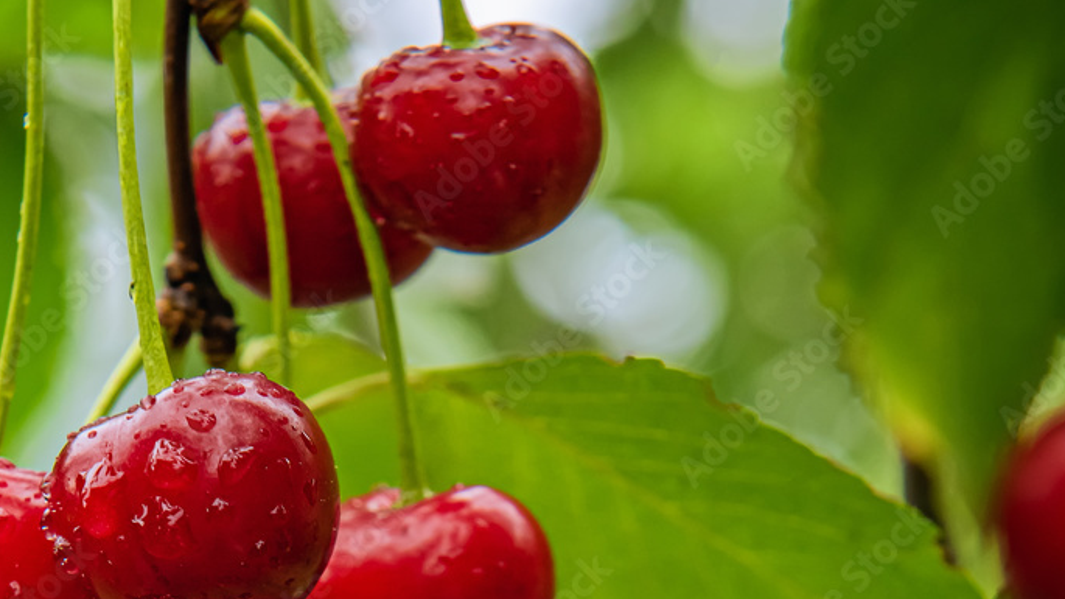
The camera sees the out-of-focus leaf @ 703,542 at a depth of 208 millimetres.
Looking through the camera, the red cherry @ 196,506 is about 156 millimetres away.
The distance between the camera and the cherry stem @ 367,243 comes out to 187 millimetres.
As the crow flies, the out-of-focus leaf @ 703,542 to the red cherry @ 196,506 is 65 millimetres.
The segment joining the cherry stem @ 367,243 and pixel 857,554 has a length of 48 millimetres.
